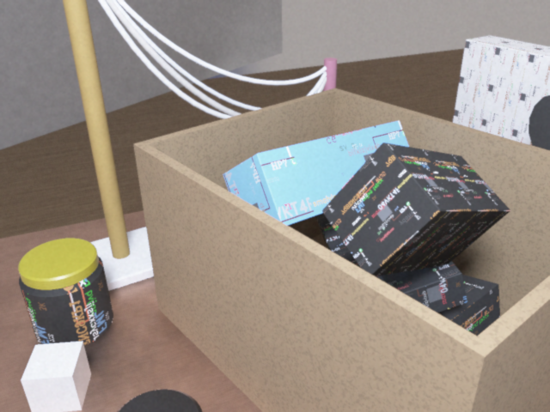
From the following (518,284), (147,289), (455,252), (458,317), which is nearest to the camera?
(455,252)

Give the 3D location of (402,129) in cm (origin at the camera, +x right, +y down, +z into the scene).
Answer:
(15.4, -9.3, 63.6)

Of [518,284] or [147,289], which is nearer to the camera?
[518,284]

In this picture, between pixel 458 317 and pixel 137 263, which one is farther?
pixel 137 263

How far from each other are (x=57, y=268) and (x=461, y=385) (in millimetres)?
430

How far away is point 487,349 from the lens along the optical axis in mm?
283

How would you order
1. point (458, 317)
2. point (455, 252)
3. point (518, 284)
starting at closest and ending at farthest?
point (455, 252) < point (458, 317) < point (518, 284)

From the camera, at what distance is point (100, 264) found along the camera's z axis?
59.7 centimetres

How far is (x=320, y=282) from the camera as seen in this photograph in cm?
37.2

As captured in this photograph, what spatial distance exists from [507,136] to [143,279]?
1.821 ft

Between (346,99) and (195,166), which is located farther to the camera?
(346,99)

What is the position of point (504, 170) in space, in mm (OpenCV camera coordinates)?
(241, -37, 550)

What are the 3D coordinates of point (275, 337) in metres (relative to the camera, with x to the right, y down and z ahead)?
(0.000, 0.112, 0.448)

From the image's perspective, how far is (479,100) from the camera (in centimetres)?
78.8

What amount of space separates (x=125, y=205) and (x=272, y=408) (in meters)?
2.50

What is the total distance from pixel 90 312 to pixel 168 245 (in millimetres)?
119

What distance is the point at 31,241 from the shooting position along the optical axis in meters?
0.79

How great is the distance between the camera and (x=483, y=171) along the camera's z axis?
22.44 inches

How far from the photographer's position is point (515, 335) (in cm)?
30.0

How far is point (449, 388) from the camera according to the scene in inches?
12.06

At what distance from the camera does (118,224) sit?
699 mm

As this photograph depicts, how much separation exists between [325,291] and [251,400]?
0.708 feet

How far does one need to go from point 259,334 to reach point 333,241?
0.15 meters
